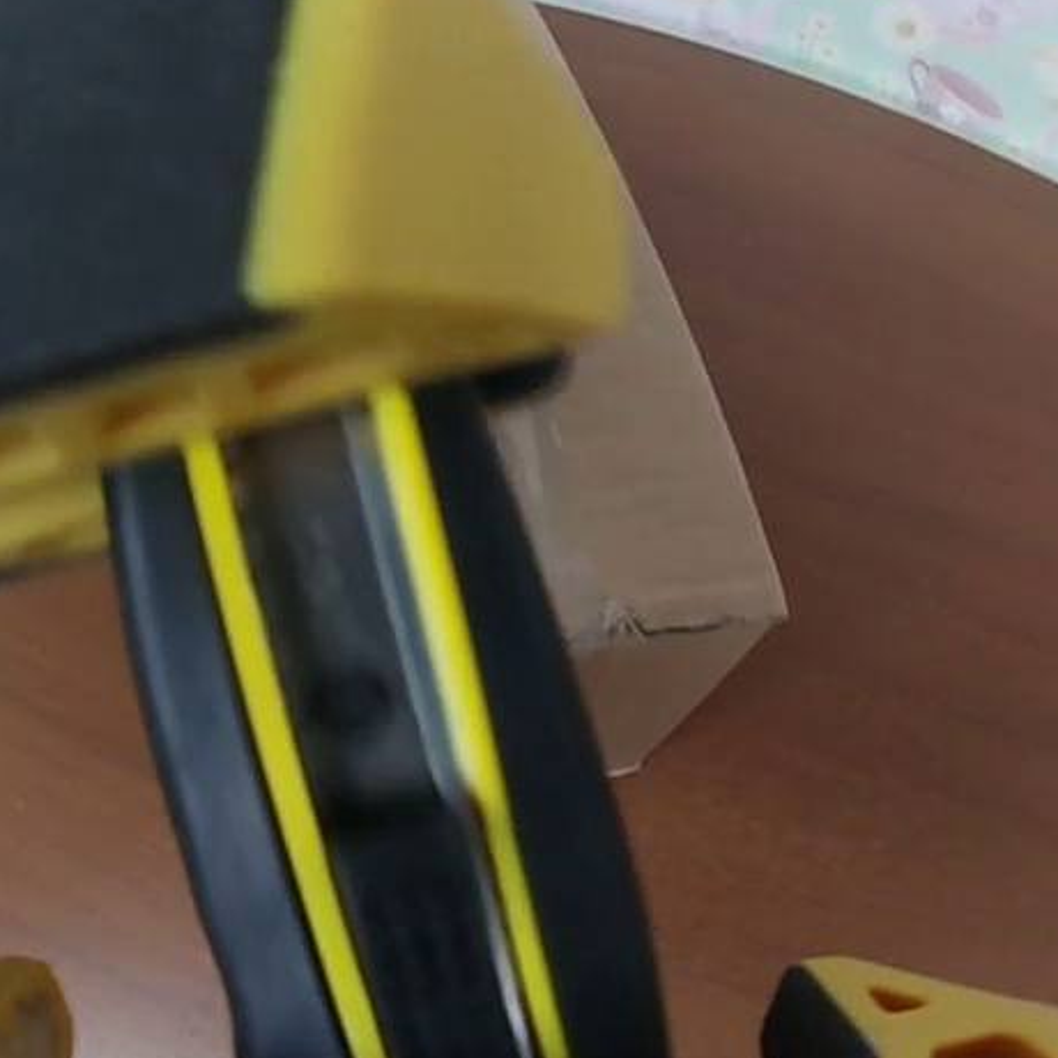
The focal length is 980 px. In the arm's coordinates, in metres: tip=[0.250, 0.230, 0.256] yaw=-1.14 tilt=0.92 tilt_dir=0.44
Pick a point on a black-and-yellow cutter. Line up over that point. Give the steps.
Black-and-yellow cutter: at (378, 783)
Spot straight below the gripper: (457, 1000)
Offset right in the picture ≈ -0.005 m
Offset up in the picture ≈ 0.017 m
Picture right, in the arm's axes = (cos(yaw), sin(yaw)) = (cos(-1.14), sin(-1.14)) = (0.418, -0.909)
Picture up, in the arm's axes = (-sin(yaw), cos(yaw)) = (0.909, 0.418)
Move = offset right · picture right + offset up · picture up = -0.005 · (0.418, -0.909) + 0.017 · (0.909, 0.418) = (0.013, 0.012) m
New position = tip + move = (0.250, 0.230) + (0.013, 0.012) = (0.263, 0.242) m
Distance to move = √(0.013² + 0.012²) = 0.018 m
Lined up before the move (within 0.02 m)? 0.018 < 0.02, so yes
